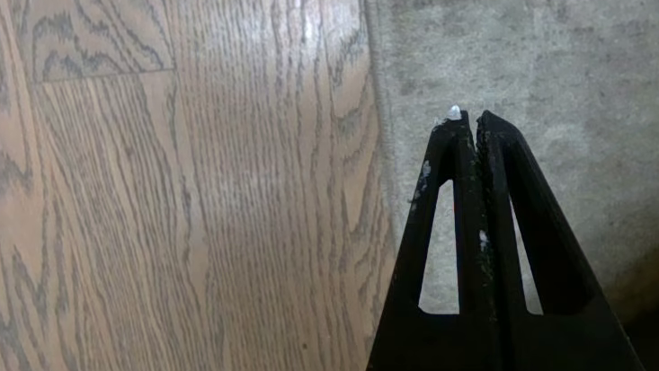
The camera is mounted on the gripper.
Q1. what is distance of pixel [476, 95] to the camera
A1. 462 mm

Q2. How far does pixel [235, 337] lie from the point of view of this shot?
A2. 561 mm

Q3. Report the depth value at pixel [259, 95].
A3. 497 mm

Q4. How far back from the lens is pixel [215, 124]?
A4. 511 mm

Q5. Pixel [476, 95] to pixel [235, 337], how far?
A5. 305 mm

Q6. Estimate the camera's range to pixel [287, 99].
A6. 494 mm

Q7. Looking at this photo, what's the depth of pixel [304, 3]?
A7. 471 mm

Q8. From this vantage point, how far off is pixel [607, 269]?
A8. 481 mm

